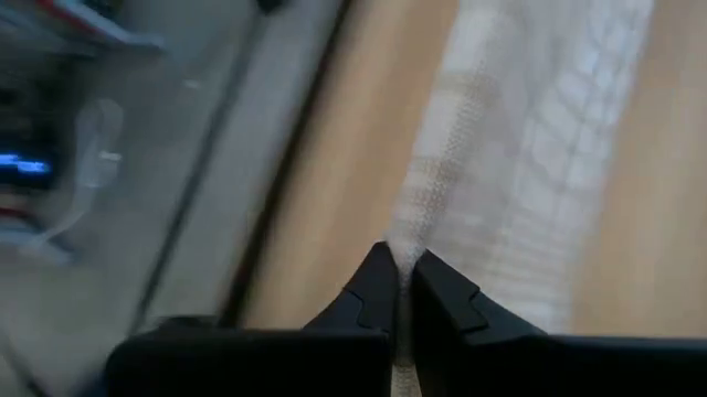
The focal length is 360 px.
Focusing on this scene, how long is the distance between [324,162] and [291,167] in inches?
1.26

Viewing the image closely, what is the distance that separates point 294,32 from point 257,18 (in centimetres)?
26.7

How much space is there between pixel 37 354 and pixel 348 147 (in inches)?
88.87

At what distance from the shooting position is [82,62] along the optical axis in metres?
2.328

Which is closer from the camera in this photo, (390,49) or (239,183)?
(390,49)

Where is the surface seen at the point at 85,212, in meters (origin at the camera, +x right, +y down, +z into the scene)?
(-1.427, 0.054, 1.864)

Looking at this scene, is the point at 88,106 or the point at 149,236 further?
the point at 88,106

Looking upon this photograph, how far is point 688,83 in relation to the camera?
0.220 metres

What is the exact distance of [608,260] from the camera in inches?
8.57

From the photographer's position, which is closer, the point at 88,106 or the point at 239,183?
the point at 239,183

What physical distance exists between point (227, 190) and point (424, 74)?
126.6cm

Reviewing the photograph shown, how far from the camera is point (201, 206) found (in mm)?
1476

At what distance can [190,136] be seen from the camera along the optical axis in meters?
1.619

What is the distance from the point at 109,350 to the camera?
151.4 cm

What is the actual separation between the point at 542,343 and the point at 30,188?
2756mm

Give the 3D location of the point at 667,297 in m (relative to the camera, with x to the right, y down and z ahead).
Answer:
(0.177, 0.054, 0.201)

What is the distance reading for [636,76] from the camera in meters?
0.233

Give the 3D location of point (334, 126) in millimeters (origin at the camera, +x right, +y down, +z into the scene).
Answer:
(-21, -73, 342)

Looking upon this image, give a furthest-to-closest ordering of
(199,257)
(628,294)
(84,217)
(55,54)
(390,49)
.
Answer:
1. (55,54)
2. (84,217)
3. (199,257)
4. (390,49)
5. (628,294)

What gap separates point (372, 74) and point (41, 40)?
10.120 ft

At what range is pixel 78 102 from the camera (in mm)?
2209

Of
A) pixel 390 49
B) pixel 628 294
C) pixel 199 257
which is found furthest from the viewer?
pixel 199 257

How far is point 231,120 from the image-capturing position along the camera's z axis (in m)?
1.519
